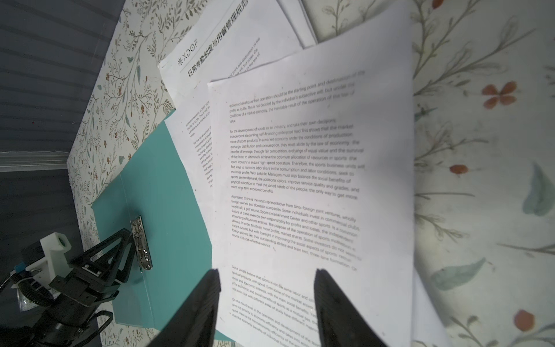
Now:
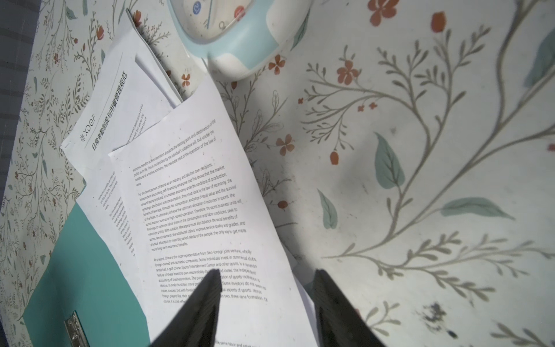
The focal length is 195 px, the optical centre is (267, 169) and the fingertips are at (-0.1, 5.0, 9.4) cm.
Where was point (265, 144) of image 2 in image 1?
[462, 90]
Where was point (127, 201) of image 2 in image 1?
[215, 135]
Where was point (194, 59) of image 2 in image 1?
out of view
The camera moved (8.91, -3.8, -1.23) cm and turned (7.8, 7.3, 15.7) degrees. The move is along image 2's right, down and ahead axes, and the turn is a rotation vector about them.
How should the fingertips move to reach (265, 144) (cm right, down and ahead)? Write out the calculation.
Match in image 1: (462, 90)
Lens distortion: small
Without the rotation = (462, 90) rotated by (-7.8, -7.3, -15.7) degrees = (389, 87)
Parallax in x = 389 − 265 = 124 px
Pixels from centre = 389 − 267 = 122 px
Depth = (focal length × move right − pixels from centre × move ahead) / parallax = (195 × 8.91 − 122 × (-1.23)) / 124 = (1737.45 − (-150.06)) / 124 = 1887.51 / 124 = 15.2 cm
Right of the camera ≈ -0.1 cm
Down from the camera ≈ -1.8 cm
Offset = (right, down, depth) − fingertips = (-0.1, -1.8, 15.2) − (-0.1, 5.0, 9.4) = (0.0, -6.8, 5.8) cm
Between the fingers? no
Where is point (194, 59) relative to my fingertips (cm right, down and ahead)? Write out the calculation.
Match in image 1: out of view, so can't triangulate
Depth by eye ≈ 13.4 cm
Right of the camera ≈ -5.0 cm
Down from the camera ≈ -7.1 cm
Offset = (right, down, depth) − fingertips = (-5.0, -7.1, 13.4) − (-0.1, 5.0, 9.4) = (-4.9, -12.1, 4.0) cm
Between the fingers? no
